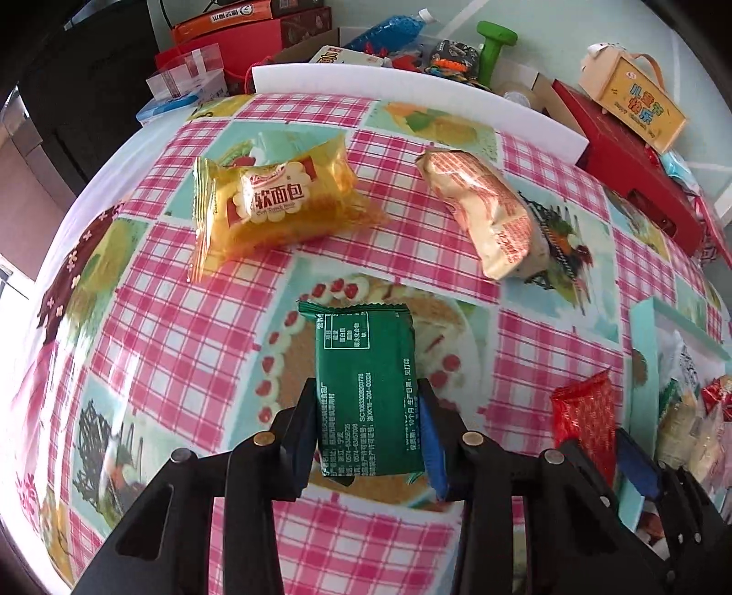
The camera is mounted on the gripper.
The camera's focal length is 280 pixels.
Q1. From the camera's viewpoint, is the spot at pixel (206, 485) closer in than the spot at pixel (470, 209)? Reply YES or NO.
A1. YES.

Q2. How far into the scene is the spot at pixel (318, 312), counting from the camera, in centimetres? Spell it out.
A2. Twelve centimetres.

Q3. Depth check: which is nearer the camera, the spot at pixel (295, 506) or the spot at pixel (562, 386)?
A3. The spot at pixel (295, 506).

